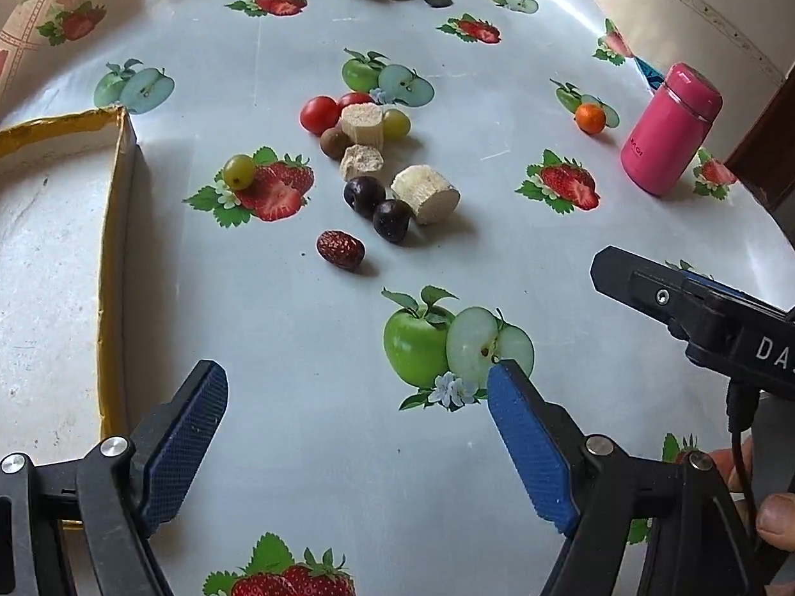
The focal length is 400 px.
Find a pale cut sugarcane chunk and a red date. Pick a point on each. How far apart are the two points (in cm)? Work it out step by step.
Pale cut sugarcane chunk: pixel (427, 193), depth ~ 24.4 cm
Red date: pixel (341, 249), depth ~ 23.6 cm
Gap in the image plane ~ 6.5 cm
Depth gap = 24.4 - 23.6 = 0.8 cm
Distance = sqrt(gap in the image plane**2 + depth gap**2) = sqrt(6.5**2 + 0.8**2) = 6.5 cm
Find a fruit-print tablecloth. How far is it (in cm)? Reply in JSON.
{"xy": [274, 326], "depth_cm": 22.0}
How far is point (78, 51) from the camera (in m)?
0.322
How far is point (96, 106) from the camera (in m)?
0.304
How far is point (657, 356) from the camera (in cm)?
21.9
